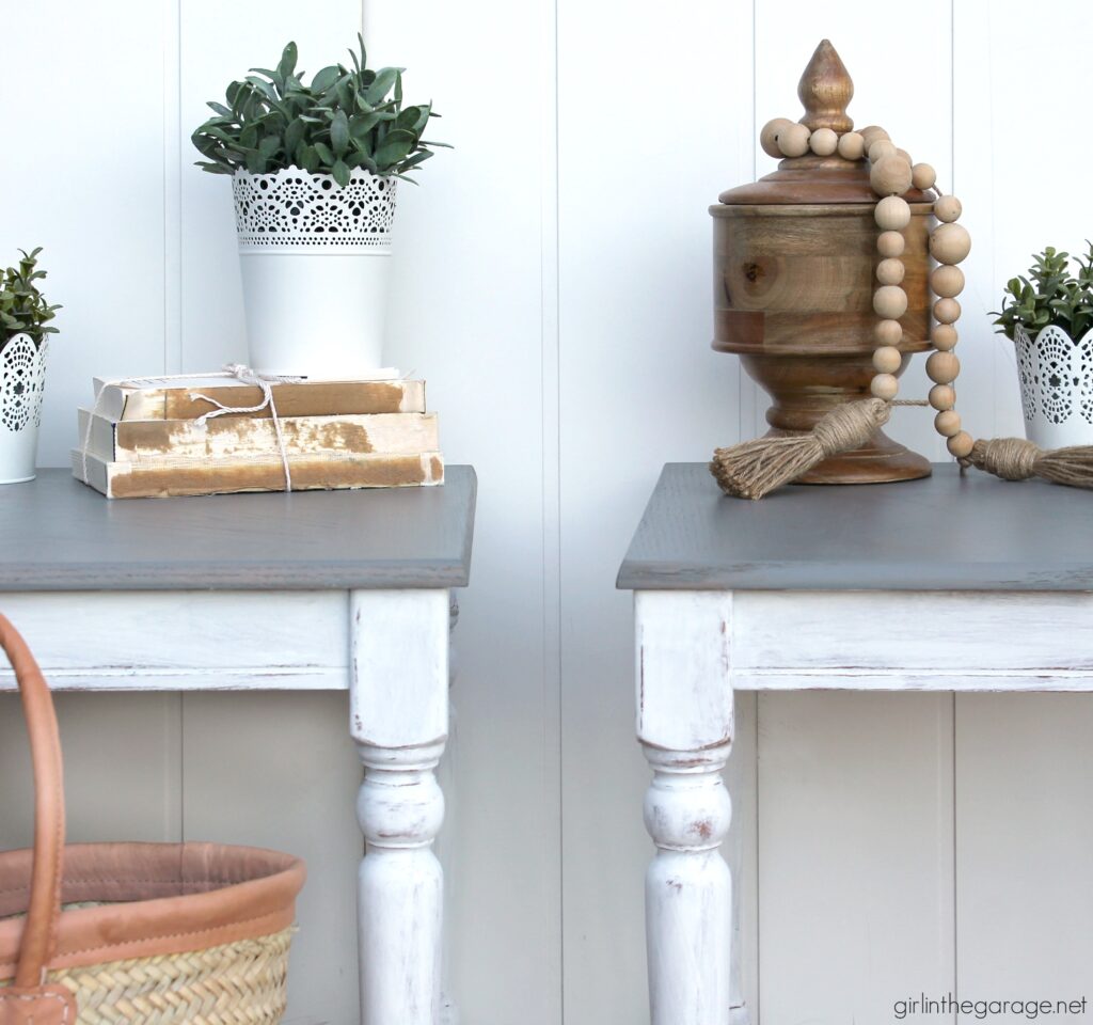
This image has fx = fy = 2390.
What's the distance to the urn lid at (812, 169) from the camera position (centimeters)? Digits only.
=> 171
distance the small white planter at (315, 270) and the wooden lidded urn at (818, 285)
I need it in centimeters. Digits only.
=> 36
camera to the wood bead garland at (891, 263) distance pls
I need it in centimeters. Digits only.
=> 165
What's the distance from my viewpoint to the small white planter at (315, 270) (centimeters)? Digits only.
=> 173
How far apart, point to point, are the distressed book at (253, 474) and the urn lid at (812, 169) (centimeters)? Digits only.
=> 45
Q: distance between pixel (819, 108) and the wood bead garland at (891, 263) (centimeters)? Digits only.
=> 14
